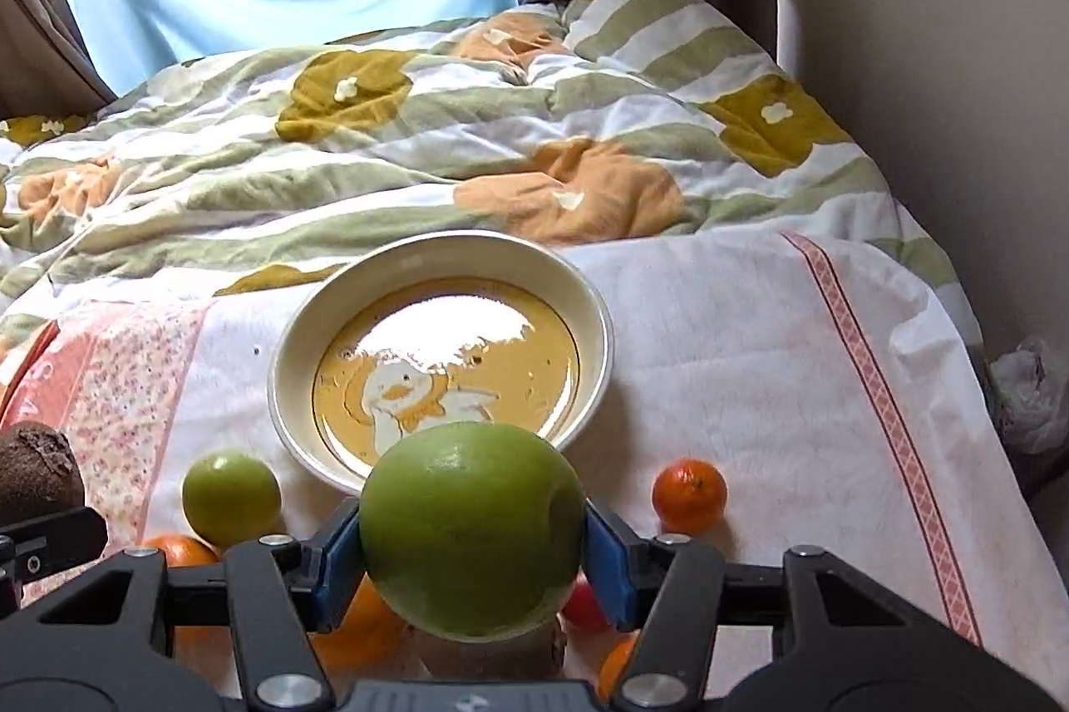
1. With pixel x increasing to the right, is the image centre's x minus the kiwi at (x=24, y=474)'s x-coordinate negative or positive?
positive
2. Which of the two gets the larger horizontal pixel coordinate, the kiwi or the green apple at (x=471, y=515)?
the green apple
